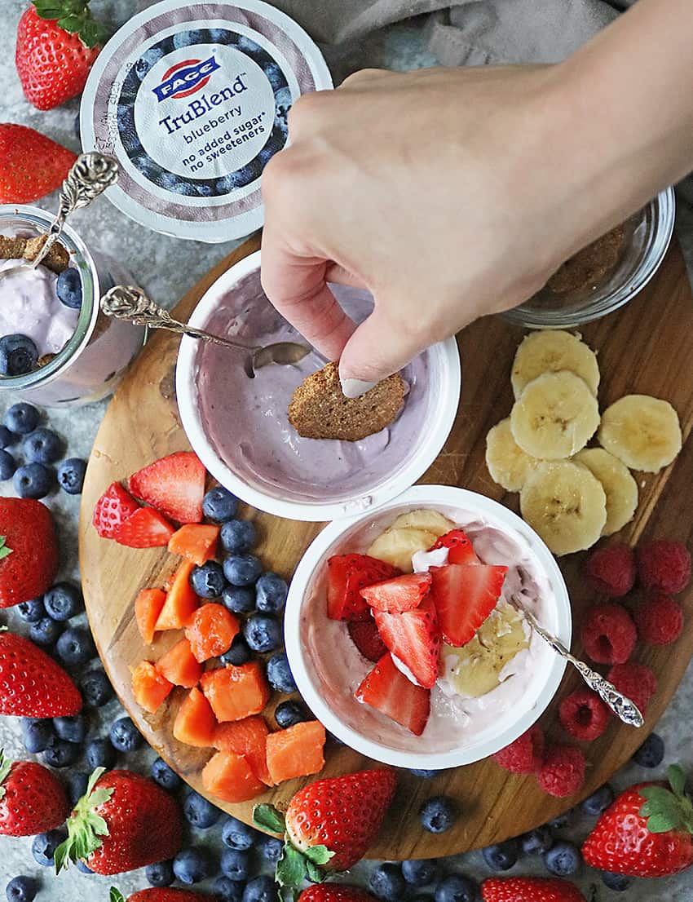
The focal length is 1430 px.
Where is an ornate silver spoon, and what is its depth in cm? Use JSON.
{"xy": [162, 320], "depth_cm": 47.6}
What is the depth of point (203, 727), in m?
0.523
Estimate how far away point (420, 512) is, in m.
0.500
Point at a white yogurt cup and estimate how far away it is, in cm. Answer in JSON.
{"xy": [346, 666], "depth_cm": 50.7}
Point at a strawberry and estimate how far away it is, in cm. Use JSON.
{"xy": [328, 824], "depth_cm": 50.0}
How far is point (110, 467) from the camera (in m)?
0.533
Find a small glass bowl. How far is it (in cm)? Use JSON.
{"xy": [615, 281], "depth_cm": 51.2}
